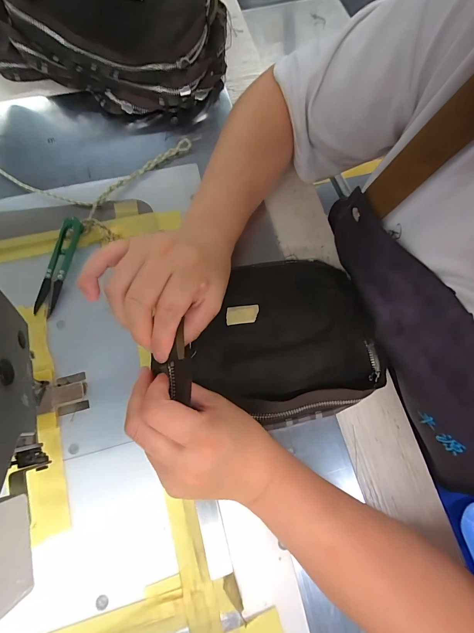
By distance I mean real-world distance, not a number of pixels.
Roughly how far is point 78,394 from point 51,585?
14.5 cm

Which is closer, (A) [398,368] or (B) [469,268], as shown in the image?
(B) [469,268]

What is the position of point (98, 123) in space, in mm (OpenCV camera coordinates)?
(-174, -242, 387)

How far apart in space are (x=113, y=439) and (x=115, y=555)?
8.8 cm

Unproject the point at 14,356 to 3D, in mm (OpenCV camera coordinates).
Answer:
(-121, 22, 168)

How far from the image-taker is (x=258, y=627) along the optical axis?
9.30 inches

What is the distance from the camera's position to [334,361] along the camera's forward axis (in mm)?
299

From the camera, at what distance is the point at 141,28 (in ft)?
1.241

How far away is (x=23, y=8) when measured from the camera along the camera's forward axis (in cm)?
33.8

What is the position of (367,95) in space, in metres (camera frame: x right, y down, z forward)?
(0.105, -0.178, 0.249)

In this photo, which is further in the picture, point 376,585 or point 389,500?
point 389,500

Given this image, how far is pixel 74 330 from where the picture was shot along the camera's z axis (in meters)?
0.303

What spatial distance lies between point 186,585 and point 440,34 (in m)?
0.431

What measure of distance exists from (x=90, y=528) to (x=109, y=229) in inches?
10.96

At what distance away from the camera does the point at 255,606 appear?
0.241 metres

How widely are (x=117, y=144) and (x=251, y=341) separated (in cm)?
28.5

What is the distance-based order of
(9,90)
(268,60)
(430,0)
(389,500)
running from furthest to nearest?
(268,60) > (9,90) > (389,500) > (430,0)

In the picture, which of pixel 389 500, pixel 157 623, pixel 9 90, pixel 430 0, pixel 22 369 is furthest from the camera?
pixel 9 90

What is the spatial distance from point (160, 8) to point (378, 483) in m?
0.586

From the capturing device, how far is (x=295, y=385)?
0.945 feet

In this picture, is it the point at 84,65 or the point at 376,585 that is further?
the point at 84,65

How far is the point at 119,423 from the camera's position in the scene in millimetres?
281

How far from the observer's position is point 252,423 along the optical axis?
22.8 cm
